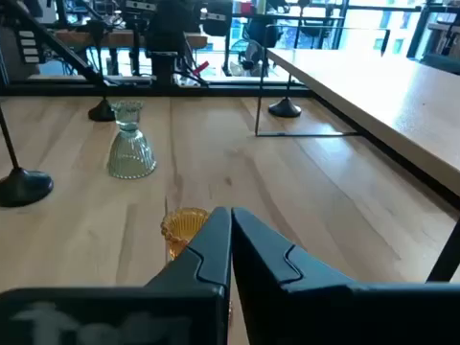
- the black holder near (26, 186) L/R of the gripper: left
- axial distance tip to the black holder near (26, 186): 241 millimeters
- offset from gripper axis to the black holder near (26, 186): left: 224 millimeters and down: 89 millimeters
